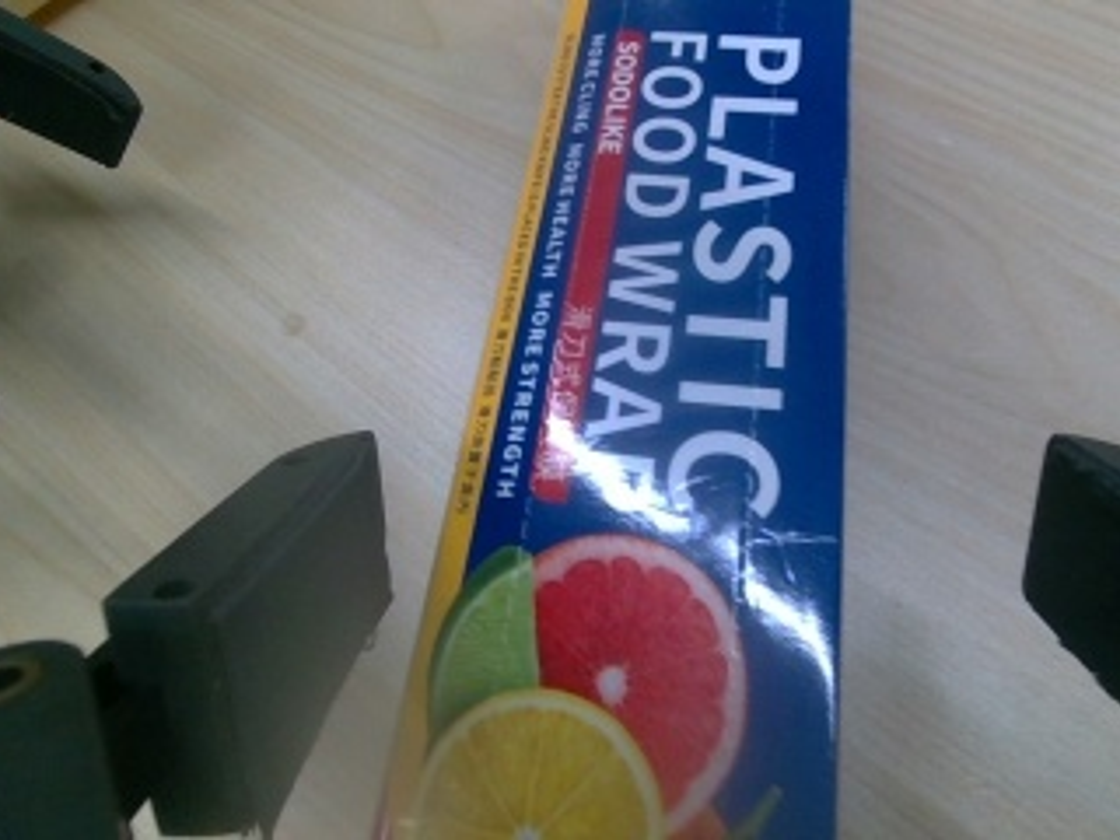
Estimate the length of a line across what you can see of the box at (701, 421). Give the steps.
Physical size: about 4.9 cm
Endpoints: (470, 416), (841, 425)
Size in pixels = sqrt((841 - 470)^2 + (425 - 416)^2) = 371 px
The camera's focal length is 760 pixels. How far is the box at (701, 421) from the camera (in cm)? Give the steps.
Distance from the camera = focal length * physical size / size in pixels = 760 * 4.9 / 371 = 10.0 cm
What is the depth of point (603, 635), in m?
0.088
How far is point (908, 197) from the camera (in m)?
0.175
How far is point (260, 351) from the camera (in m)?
0.178
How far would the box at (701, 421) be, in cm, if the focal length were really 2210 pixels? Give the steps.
Distance from the camera = focal length * physical size / size in pixels = 2210 * 4.9 / 371 = 29.2 cm
